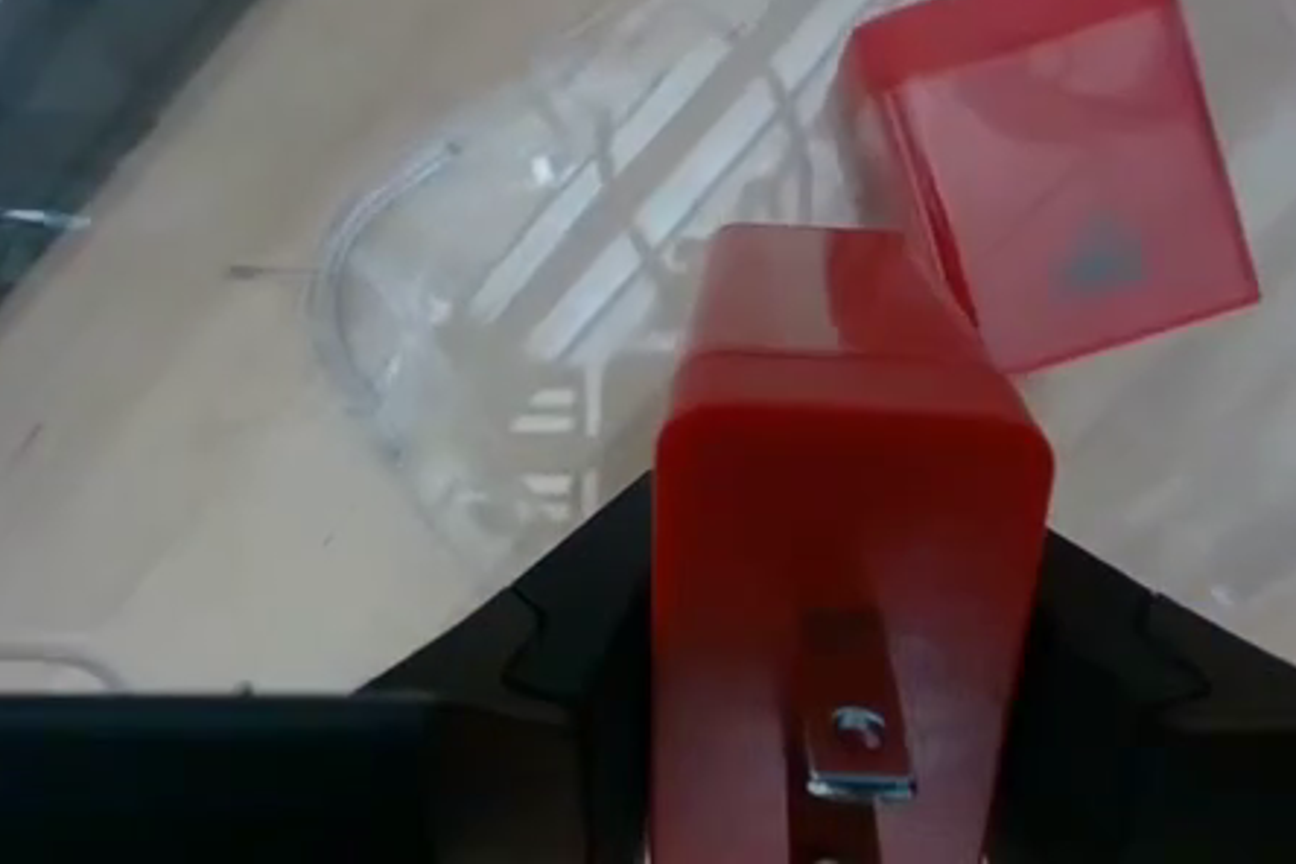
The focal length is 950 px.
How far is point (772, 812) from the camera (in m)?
0.07
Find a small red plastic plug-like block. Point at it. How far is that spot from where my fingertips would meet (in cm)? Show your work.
Where the fingertips would meet: pixel (794, 513), depth: about 11.0 cm
Small red plastic plug-like block: pixel (856, 459), depth: about 6.3 cm
Forward = object depth - fingertip depth = 6.3 - 11.0 = -4.7 cm
Right of the fingertips: about 0.0 cm
Down from the fingertips: about -1.2 cm
Distance = sqrt(forward^2 + right^2 + down^2) = sqrt((-4.7)^2 + 0.0^2 + (-1.2)^2) = 4.9 cm
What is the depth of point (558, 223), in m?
0.16
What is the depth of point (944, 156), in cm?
13.2
